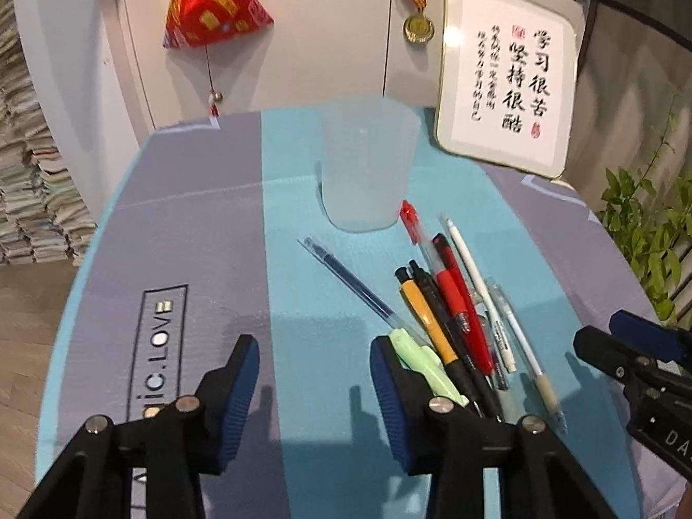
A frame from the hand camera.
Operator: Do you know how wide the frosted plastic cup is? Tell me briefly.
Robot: It's about 2.7 inches across.
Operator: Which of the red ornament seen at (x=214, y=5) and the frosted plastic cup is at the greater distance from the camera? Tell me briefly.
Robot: Looks like the red ornament.
